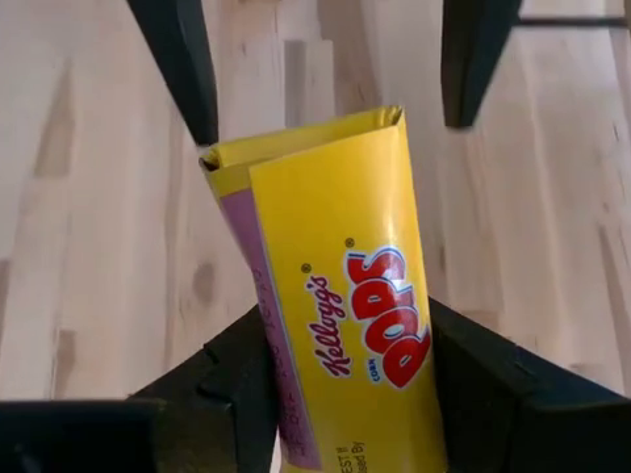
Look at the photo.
the point at x=272, y=167 depth estimate (centimeters):
7.2
larger camera distance the point at x=41, y=67 or the point at x=521, y=369:
point at x=41, y=67
the point at x=174, y=283–the point at x=530, y=222 distance (centimeters):
30.2
the point at x=441, y=365 depth from viewpoint (centimeters):
8.3
